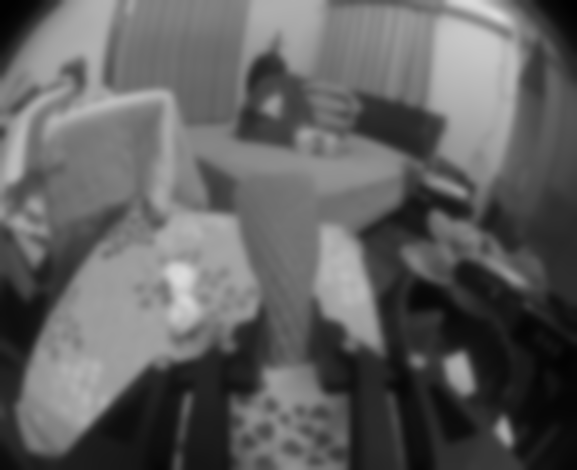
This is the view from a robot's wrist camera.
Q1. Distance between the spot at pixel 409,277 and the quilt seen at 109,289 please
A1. 0.538 meters.

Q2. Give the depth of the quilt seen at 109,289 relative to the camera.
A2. 0.282 meters.

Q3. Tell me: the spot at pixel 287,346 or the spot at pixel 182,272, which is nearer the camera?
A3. The spot at pixel 287,346.

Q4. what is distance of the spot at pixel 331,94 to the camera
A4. 1.229 meters.

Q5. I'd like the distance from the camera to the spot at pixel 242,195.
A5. 0.145 meters.

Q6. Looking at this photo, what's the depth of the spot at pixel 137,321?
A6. 0.258 meters.

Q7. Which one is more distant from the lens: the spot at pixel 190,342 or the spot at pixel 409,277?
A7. The spot at pixel 409,277.

